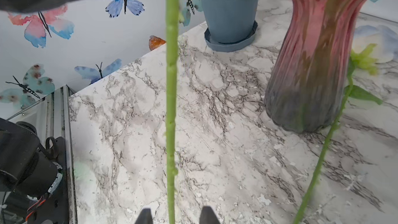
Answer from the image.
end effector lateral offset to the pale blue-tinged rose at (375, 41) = Right 13.1 in.
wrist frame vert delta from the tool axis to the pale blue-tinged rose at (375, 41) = Up 1.5 in.
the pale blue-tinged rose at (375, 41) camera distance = 12.5 in.
